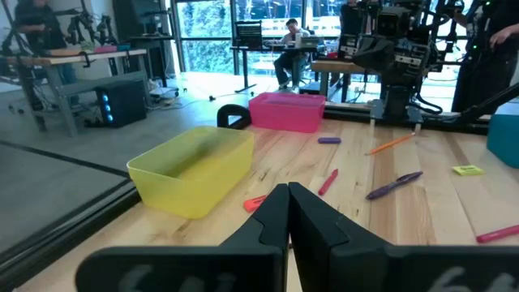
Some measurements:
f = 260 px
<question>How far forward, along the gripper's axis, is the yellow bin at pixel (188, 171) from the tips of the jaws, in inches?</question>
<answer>About 13.2 in, forward only.</answer>
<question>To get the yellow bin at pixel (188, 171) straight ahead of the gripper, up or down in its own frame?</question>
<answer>You'd move down.</answer>
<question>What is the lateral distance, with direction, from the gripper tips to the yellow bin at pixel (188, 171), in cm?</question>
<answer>It's 14.5 cm left.</answer>
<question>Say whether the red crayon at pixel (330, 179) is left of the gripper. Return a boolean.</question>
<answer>False</answer>
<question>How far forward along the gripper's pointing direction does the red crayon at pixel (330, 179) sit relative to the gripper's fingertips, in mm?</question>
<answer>305 mm forward.</answer>
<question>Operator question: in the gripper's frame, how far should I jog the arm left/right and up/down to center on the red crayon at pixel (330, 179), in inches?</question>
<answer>Move 4.1 in right and 5.8 in down.</answer>
